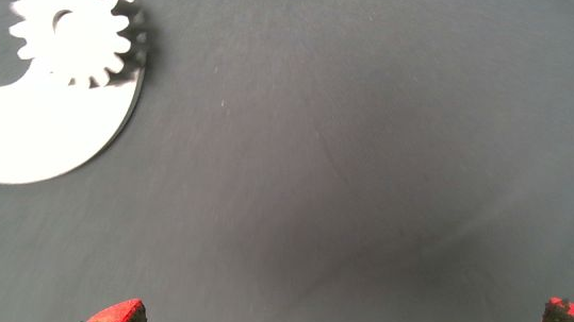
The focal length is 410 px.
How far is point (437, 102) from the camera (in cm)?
20.0
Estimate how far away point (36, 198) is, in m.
0.21
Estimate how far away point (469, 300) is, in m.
0.24
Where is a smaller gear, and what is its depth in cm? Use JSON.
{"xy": [85, 36], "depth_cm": 15.9}
